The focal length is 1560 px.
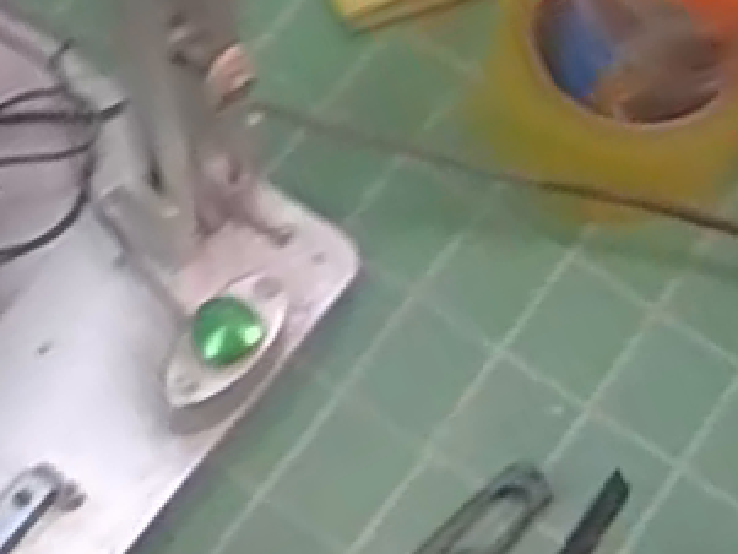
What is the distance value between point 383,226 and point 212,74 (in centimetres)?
15.5

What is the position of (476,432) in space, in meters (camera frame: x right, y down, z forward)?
(0.039, 0.056, 0.566)

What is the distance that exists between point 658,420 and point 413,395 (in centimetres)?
9.1

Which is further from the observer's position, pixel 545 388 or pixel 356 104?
pixel 356 104

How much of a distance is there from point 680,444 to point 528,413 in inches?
2.23

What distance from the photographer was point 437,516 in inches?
21.67

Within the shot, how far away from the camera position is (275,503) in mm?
552

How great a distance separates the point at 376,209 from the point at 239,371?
0.325ft

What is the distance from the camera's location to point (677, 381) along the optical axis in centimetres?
58.5

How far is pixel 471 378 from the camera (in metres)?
0.578

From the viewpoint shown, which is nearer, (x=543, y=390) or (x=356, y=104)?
(x=543, y=390)

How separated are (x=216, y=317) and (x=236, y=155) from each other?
65 millimetres

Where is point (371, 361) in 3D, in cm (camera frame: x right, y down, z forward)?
(0.1, 3.1, 57.2)

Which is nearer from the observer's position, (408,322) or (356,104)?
(408,322)

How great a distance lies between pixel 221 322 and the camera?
52.0 centimetres

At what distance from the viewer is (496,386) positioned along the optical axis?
577 mm

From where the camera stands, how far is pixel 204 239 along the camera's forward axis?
57.0cm

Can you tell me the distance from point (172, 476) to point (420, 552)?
9.1cm

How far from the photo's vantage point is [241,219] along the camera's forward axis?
1.893ft

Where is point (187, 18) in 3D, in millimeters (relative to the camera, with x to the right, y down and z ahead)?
(-52, -74, 448)

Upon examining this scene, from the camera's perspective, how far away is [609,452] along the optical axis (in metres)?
0.564
